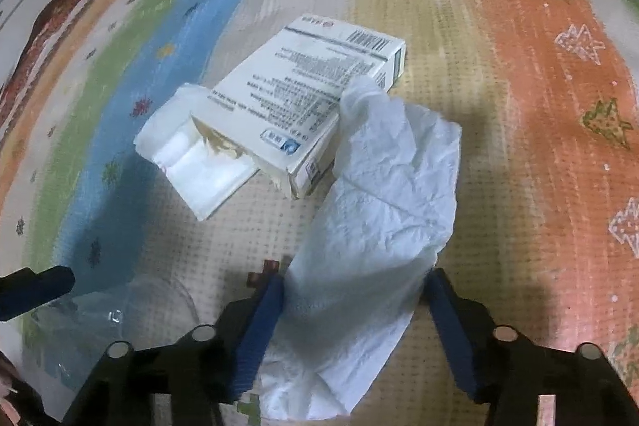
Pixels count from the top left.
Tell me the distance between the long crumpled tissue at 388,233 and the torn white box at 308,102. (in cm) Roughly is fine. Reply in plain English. The vector from the long crumpled tissue at 388,233 to the torn white box at 308,102 has a length of 7 cm.
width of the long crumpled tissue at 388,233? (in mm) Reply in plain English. The long crumpled tissue at 388,233 measures 48 mm across.
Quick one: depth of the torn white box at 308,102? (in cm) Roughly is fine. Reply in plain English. The torn white box at 308,102 sits 13 cm from the camera.
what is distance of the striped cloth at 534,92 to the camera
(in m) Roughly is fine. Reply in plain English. The camera sees the striped cloth at 534,92 at a depth of 0.15 m.
